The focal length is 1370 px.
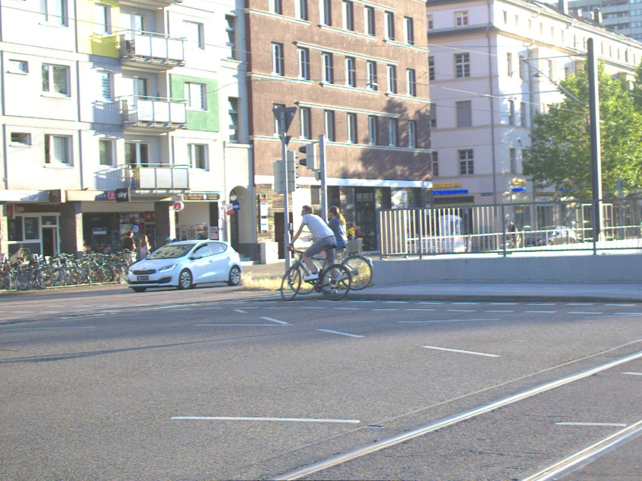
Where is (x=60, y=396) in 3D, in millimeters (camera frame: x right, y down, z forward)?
(-2330, 1384, 12277)

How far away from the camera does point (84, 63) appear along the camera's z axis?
5568 centimetres

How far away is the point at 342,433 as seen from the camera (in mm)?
10030

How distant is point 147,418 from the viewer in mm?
10759

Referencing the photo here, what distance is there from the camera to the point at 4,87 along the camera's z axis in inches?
2033

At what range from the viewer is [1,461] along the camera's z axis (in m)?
8.93

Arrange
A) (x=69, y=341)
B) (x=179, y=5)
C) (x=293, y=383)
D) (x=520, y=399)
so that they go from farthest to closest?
(x=179, y=5)
(x=69, y=341)
(x=293, y=383)
(x=520, y=399)

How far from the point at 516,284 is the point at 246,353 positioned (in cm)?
1278

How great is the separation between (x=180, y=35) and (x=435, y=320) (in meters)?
43.3

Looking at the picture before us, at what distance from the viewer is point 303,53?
232ft

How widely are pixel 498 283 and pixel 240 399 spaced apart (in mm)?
16811

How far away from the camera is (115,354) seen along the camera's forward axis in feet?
52.5

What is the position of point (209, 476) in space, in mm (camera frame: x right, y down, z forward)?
(-680, 1433, 8402)

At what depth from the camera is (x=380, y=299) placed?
25.4 metres

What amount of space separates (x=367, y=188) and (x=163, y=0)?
915 inches

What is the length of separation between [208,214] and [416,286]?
3883 centimetres

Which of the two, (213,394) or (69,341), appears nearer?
(213,394)

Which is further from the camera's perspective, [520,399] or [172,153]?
[172,153]

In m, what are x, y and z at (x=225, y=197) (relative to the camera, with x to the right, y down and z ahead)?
(-4.50, -2.00, 64.82)

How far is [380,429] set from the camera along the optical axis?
33.5ft

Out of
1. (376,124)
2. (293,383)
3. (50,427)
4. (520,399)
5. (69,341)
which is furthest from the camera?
(376,124)

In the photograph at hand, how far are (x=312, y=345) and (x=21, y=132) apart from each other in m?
38.0

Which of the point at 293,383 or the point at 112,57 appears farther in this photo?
the point at 112,57
